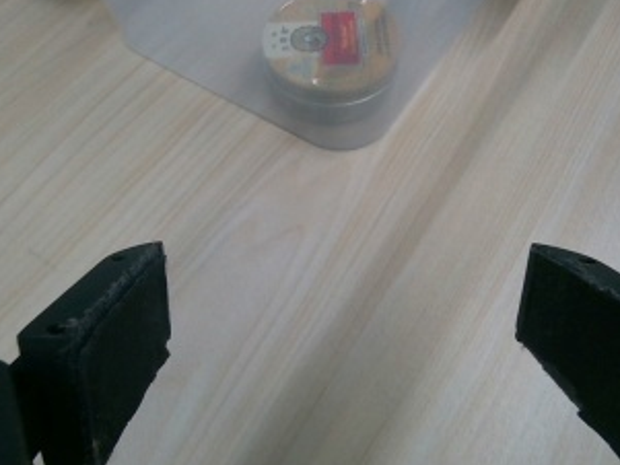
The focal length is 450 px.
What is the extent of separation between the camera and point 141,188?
219 mm

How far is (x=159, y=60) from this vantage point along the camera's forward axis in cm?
25.5

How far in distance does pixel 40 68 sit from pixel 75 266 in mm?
133

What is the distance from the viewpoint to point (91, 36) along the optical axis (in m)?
0.27

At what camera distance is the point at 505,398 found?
0.17 m

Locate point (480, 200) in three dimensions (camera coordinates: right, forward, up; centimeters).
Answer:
(8.1, 21.1, 1.5)

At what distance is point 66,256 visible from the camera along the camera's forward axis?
0.673 ft

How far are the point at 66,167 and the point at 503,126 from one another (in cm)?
22.5

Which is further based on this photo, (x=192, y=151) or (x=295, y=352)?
(x=192, y=151)

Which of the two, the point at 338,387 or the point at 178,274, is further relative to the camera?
the point at 178,274

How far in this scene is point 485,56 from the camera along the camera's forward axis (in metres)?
0.25

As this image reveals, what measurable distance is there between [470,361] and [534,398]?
2.7 centimetres

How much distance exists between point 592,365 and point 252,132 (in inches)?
7.42

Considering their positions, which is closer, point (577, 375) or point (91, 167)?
point (577, 375)

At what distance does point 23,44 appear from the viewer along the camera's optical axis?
26.5 cm

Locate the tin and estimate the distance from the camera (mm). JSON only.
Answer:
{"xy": [328, 56], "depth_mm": 219}

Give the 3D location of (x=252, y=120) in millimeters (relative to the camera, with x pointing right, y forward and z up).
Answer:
(-30, 235, 59)

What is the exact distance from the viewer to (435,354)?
0.18 metres
